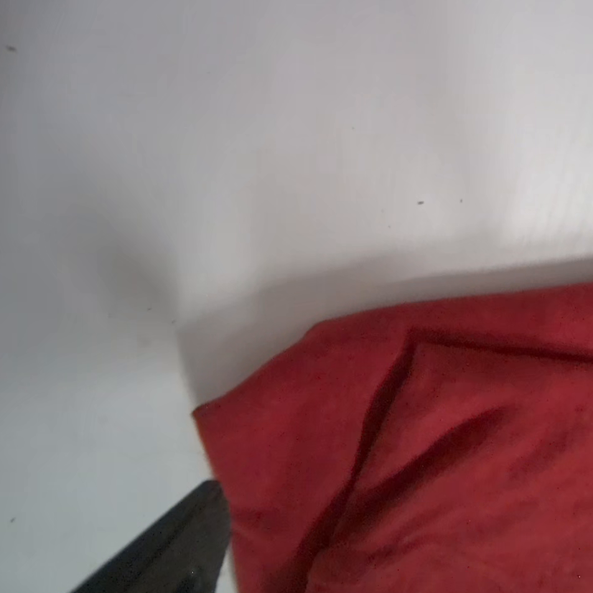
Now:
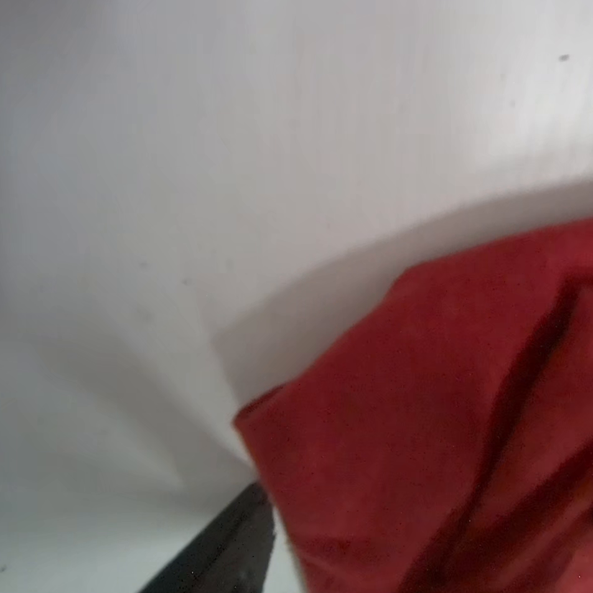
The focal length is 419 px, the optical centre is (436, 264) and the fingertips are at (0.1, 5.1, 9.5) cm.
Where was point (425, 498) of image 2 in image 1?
[317, 481]
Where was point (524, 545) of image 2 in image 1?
[381, 519]
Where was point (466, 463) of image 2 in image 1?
[346, 457]
